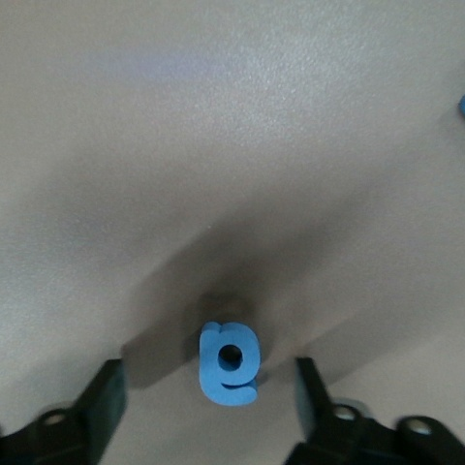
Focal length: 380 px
Figure out the distance from the fingertips to the blue letter at column 230, row 361. No need to be exact.
Answer: 1 inch
